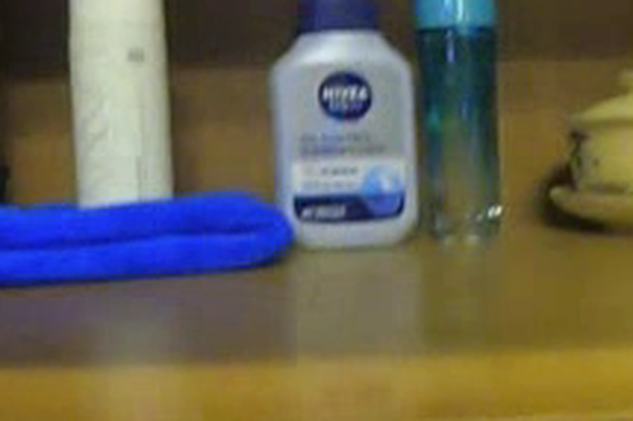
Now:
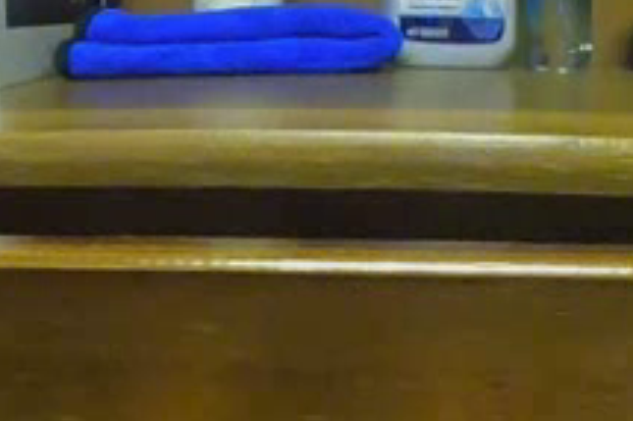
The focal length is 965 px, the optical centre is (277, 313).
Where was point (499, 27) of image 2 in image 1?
[399, 201]
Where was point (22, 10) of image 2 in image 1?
out of view
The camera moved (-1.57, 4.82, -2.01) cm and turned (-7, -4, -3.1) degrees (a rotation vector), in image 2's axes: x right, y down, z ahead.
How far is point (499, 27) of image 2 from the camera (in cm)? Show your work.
Same point in image 1: (399, 201)
Lens distortion: too large to triangulate
Estimated depth ~ 41.2 cm
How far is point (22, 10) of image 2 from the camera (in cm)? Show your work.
Same point in image 1: out of view, so can't triangulate
Estimated depth ~ 36.9 cm
